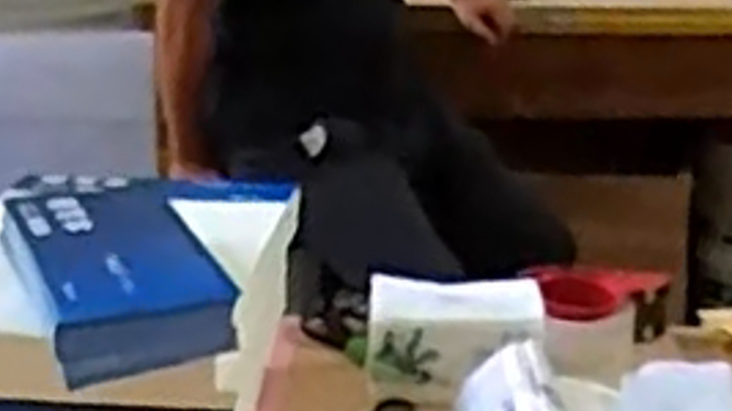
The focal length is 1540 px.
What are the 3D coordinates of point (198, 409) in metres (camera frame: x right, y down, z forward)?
(-0.116, 0.142, 1.072)

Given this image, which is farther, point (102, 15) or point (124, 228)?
point (102, 15)

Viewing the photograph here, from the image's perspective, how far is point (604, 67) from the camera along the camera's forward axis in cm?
270.8

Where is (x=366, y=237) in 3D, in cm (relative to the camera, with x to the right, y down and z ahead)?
(0.0, 4.6, 224.4)

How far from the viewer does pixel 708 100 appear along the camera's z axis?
280.5 cm

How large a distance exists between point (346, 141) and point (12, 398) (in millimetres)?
1178

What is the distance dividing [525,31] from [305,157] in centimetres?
59.7

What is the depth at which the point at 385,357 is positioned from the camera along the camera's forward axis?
123.5cm

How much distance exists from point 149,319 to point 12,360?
12.3cm

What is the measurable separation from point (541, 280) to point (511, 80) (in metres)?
1.341

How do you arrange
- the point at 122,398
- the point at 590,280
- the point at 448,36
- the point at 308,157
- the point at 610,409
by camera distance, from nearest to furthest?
the point at 122,398 → the point at 610,409 → the point at 590,280 → the point at 308,157 → the point at 448,36

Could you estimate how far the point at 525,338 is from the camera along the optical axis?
122.9 centimetres

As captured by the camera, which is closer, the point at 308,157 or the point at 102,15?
the point at 308,157

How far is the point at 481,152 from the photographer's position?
227.5 cm

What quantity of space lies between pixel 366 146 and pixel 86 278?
3.839ft

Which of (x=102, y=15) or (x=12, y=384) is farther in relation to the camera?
(x=102, y=15)

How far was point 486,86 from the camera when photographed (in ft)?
8.542

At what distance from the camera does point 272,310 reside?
4.518ft

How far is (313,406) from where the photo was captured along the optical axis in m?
1.246

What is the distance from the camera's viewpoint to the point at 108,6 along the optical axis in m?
2.634

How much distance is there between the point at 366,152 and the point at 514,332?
3.322 feet

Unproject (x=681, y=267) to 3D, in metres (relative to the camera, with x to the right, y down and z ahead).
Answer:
(0.591, 0.115, 2.912)

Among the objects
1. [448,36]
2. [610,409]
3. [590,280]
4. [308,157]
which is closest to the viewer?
[610,409]
